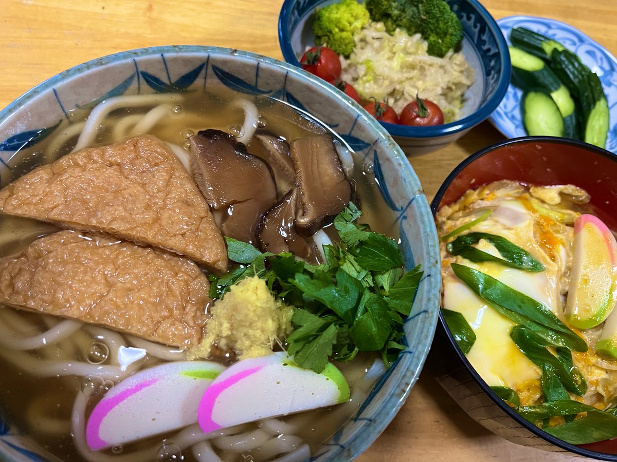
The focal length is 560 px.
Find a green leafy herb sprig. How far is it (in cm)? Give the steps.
Pixel: (336, 293)
Edge pixels: (212, 276), (410, 306)
Size in the image = sqrt((410 - 212)^2 + (306 - 276)^2) = 200 px
Real size ≈ 8.2 cm
Depth = focal length * real size / size in the image = 560 * 8.2 / 200 = 23.0 cm
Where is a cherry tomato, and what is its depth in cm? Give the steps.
Pixel: (421, 114)
Edge pixels: (400, 114), (443, 113)
Size in the image = sqrt((443 - 400)^2 + (114 - 113)^2) = 43 px
Real size ≈ 2.4 cm
Depth = focal length * real size / size in the image = 560 * 2.4 / 43 = 31.3 cm
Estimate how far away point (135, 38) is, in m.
0.33
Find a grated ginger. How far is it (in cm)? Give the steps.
Pixel: (246, 322)
Edge pixels: (187, 354), (281, 302)
Size in the image = sqrt((281 - 187)^2 + (354 - 302)^2) = 107 px
Real size ≈ 4.4 cm
Depth = focal length * real size / size in the image = 560 * 4.4 / 107 = 23.0 cm
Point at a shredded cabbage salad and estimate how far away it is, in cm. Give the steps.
Pixel: (405, 71)
Edge pixels: (341, 56), (466, 89)
Size in the image = sqrt((466 - 341)^2 + (89 - 56)^2) = 129 px
Real size ≈ 7.8 cm
Depth = focal length * real size / size in the image = 560 * 7.8 / 129 = 33.9 cm
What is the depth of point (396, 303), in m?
0.23
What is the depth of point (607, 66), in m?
0.37
